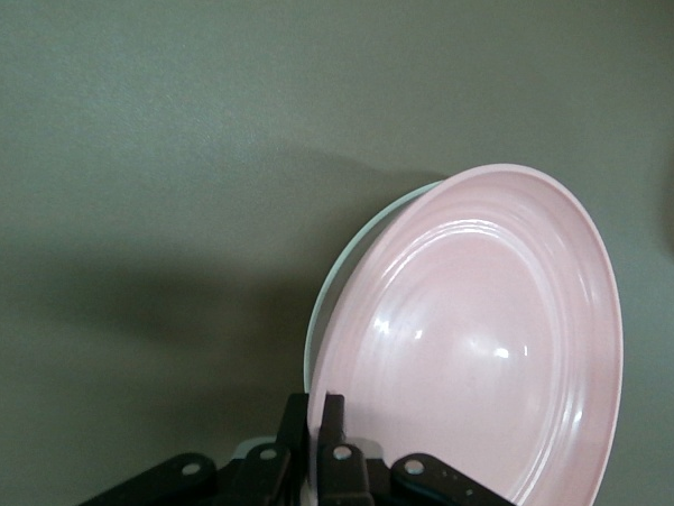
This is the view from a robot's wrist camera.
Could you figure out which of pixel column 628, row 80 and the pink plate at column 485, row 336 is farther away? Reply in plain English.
That's pixel column 628, row 80.
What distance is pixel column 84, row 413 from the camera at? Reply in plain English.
Somewhere near 8.2 inches.
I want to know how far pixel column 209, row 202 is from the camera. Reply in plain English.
About 8.5 inches.
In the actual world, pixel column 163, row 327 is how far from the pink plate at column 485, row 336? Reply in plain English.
6.1 inches
